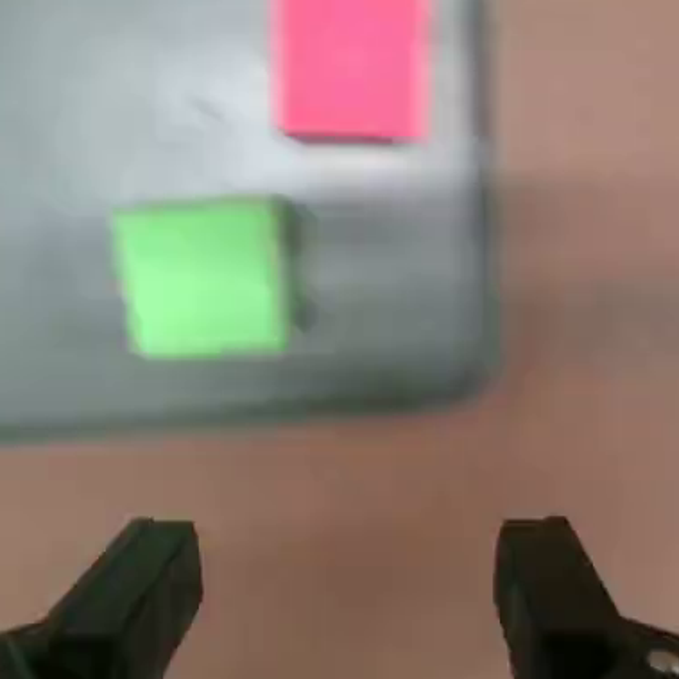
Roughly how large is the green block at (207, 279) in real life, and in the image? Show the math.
Actual size ≈ 6.9 cm
Endpoints: (121, 287), (286, 272)
Size in pixels = √((286 − 121)² + (287 − 272)²) = 166 px
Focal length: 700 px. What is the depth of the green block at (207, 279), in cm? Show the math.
Depth = focal length × actual size ÷ size in pixels = 700 × 6.9 ÷ 166 = 29.1 cm
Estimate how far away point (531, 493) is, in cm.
39.1
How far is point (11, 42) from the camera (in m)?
0.318
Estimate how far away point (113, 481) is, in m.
0.371
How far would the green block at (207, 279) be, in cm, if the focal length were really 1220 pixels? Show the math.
Depth = focal length × actual size ÷ size in pixels = 1220 × 6.9 ÷ 166 = 50.7 cm
